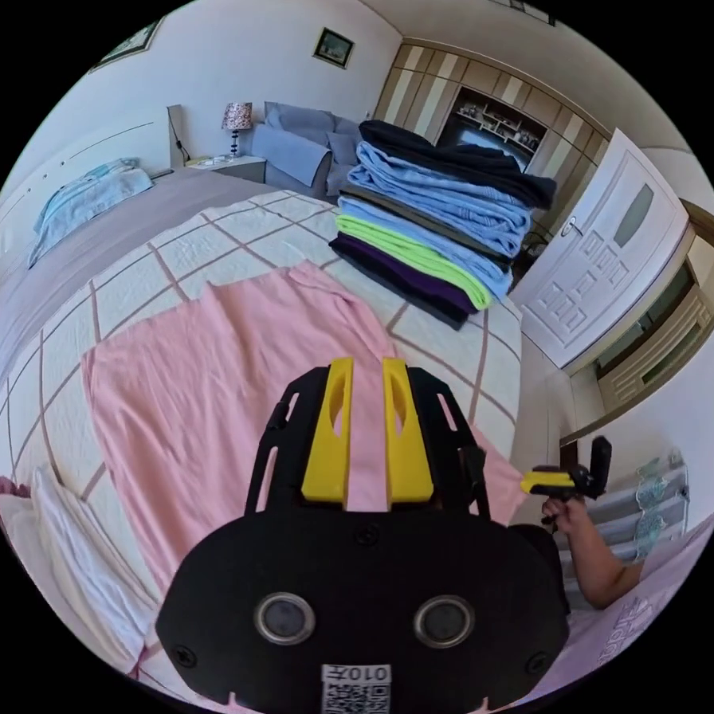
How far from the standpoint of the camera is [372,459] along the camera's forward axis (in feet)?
0.772

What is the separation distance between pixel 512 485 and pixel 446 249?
0.403 meters

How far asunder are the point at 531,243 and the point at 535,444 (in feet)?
6.445

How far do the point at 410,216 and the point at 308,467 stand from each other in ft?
1.243

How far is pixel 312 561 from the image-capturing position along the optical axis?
0.038 m

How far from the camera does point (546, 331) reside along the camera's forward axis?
1.494m

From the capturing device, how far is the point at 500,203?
0.847 feet

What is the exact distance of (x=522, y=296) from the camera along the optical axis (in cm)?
149.1

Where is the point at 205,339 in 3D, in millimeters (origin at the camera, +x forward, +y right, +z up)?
(269, -211, 25)

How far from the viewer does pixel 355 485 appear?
8.40 inches

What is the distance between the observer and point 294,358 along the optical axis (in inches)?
11.34

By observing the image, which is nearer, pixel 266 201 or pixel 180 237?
pixel 180 237

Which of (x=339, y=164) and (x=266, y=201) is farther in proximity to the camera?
(x=339, y=164)

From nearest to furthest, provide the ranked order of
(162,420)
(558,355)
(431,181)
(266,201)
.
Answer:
(162,420)
(431,181)
(266,201)
(558,355)

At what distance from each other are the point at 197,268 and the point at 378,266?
0.358 metres

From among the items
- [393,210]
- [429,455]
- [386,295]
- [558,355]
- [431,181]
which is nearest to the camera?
[429,455]

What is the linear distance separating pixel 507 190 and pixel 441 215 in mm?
116

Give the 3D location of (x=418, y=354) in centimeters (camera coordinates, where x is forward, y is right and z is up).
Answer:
(35.0, 9.9, 0.5)

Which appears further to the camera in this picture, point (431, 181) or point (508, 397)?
point (508, 397)

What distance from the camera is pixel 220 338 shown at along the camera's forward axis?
0.277 m

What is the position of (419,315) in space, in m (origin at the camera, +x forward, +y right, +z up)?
(0.413, 0.119, 0.080)

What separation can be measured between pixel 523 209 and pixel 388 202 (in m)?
0.222

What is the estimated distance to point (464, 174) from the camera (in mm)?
253
